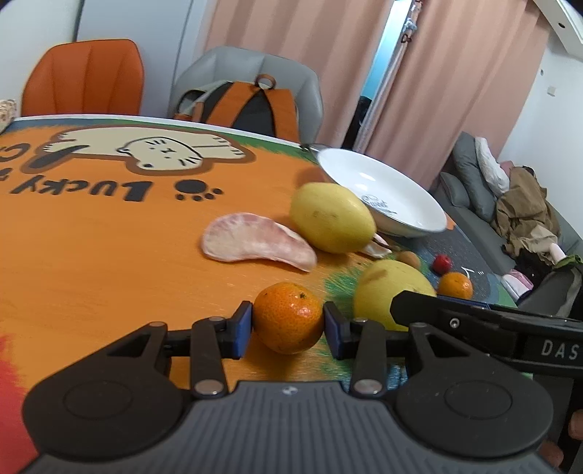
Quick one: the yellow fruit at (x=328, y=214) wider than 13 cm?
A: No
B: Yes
A
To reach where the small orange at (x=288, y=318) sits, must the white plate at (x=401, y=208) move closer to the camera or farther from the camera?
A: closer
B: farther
A
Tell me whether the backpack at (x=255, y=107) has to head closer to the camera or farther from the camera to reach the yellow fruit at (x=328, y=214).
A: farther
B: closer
B
